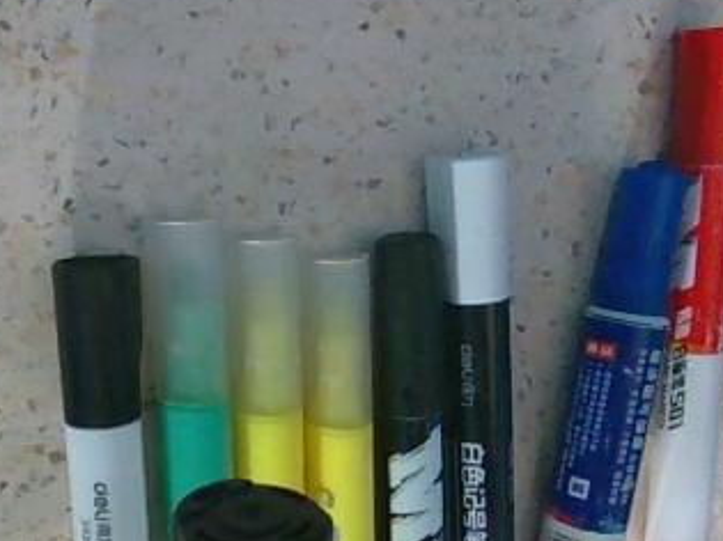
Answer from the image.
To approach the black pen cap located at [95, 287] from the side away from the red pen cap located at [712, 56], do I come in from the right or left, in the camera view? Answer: Left.
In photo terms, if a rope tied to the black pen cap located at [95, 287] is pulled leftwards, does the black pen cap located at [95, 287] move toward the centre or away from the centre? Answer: Away from the centre.
